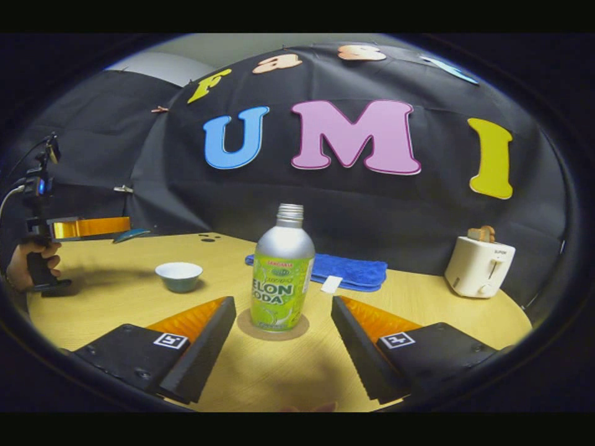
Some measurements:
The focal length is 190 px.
dist the coaster @ (x=273, y=334) to point (x=328, y=236): 41 cm
distance from point (x=391, y=341) to point (x=225, y=249): 55 cm
true distance point (x=167, y=147) to point (x=225, y=186): 38 cm
